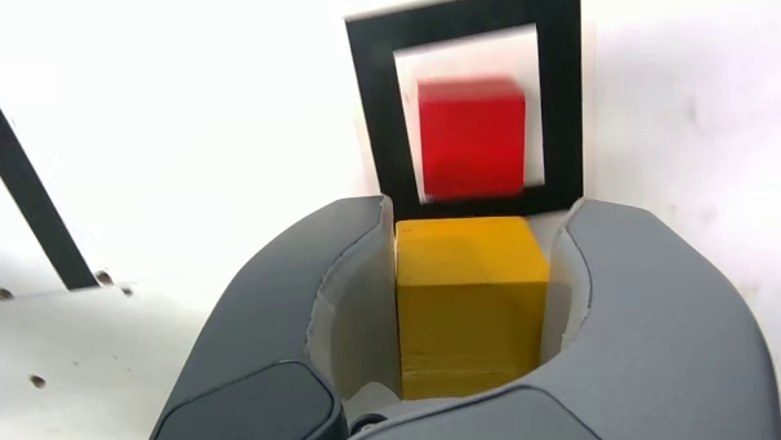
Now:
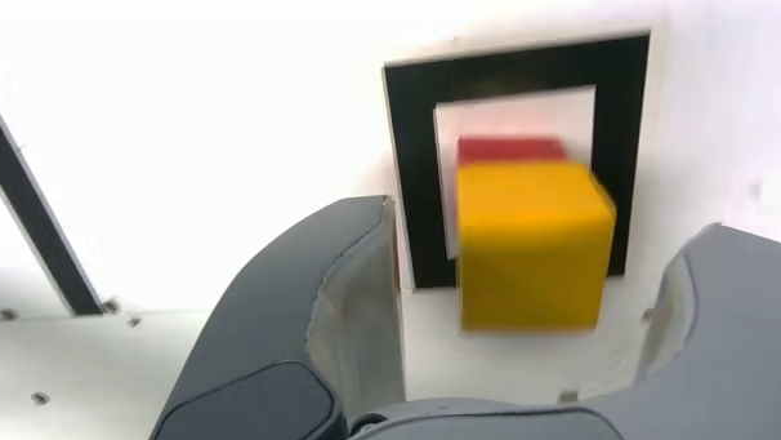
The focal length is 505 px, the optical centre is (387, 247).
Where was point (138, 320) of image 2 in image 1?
[132, 291]
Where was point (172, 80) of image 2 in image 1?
[152, 46]
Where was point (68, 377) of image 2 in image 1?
[65, 356]
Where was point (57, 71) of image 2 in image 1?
[43, 45]
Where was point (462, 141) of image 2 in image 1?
[422, 84]
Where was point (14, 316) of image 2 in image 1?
[8, 295]
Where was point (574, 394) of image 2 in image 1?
hidden
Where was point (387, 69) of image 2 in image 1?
[348, 22]
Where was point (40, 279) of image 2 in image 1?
[33, 254]
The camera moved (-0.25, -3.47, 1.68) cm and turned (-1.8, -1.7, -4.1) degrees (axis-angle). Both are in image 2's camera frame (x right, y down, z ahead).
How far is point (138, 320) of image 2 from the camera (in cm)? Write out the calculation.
Same point in image 1: (132, 291)
Lens distortion: small
Without the rotation = (132, 291) rotated by (1.8, 1.7, 4.1) degrees = (149, 257)
Parallax in y = 257 - 320 = -63 px
Pixels from centre = 257 - 247 = 10 px
Depth = (focal length * move down - pixels from centre * move ahead) / parallax = (505 * (-3.47) - 10 * 1.68) / (-63) = (-1752.35 - 16.8) / (-63) = -1769.15 / (-63) = 28.1 cm
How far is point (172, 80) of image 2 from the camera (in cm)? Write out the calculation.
Same point in image 1: (152, 46)
Lens distortion: small
Without the rotation = (152, 46) rotated by (1.8, 1.7, 4.1) degrees = (182, 14)
Parallax in y = 14 - 80 = -66 px
Pixels from centre = 14 - 247 = -233 px
Depth = (focal length * move down - pixels from centre * move ahead) / parallax = (505 * (-3.47) - (-233) * 1.68) / (-66) = (-1752.35 - (-391.44)) / (-66) = -1360.91 / (-66) = 20.6 cm
